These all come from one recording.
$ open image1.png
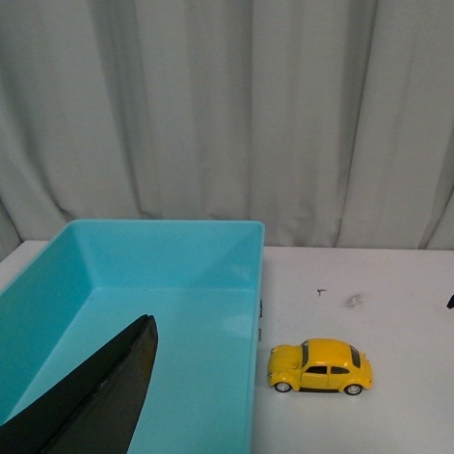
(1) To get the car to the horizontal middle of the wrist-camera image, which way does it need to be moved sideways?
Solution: left
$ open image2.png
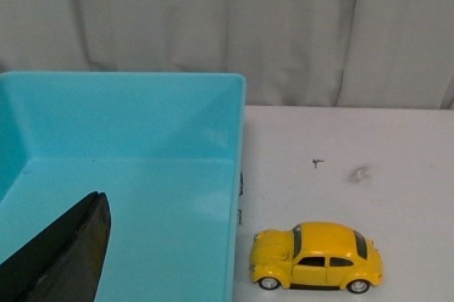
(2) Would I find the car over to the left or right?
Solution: right
